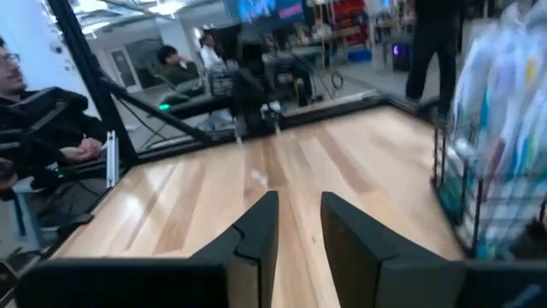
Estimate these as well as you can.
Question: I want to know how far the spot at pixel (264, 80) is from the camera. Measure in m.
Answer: I'd say 0.553 m.

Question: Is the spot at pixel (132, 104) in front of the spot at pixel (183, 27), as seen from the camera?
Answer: Yes

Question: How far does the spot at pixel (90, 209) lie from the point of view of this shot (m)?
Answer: It's about 0.572 m away.

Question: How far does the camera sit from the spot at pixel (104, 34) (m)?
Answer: About 4.319 m from the camera.

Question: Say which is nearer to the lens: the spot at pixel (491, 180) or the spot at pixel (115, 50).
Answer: The spot at pixel (491, 180) is in front.

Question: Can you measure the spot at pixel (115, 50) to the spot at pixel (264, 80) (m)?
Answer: 4.793 m

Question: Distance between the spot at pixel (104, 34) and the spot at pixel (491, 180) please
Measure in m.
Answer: That's roughly 5.325 m.

